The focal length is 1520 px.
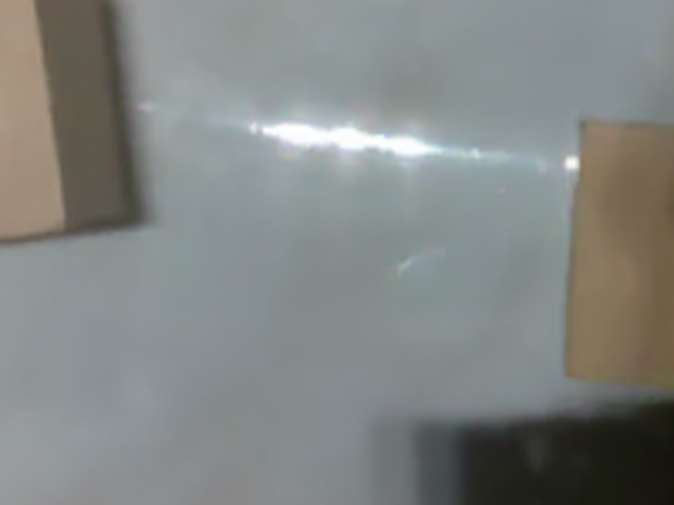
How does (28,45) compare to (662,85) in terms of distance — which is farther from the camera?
(662,85)

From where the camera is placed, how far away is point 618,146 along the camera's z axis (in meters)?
0.288

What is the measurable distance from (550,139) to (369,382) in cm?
6.8

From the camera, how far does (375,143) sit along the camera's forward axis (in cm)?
34.2

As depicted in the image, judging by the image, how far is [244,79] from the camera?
344 millimetres

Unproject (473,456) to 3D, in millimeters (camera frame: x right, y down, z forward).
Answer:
(31, 46, 344)

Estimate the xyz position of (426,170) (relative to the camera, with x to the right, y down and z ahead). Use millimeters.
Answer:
(20, -19, 341)

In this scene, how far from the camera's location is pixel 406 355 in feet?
1.130

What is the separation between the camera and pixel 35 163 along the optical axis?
0.984 ft

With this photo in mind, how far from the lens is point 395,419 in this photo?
34.6 cm

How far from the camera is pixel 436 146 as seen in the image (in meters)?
0.340

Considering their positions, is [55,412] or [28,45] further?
[55,412]

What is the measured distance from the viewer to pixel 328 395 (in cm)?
34.7

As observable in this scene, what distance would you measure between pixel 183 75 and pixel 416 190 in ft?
0.192

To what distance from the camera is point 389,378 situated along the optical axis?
34.5 centimetres

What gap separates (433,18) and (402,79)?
0.050 ft

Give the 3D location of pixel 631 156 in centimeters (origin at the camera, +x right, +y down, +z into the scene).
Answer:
(5.6, -1.8, 28.8)

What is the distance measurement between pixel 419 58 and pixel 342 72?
0.058ft

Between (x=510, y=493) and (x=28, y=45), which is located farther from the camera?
(x=510, y=493)

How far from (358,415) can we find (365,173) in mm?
55

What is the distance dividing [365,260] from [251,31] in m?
0.058
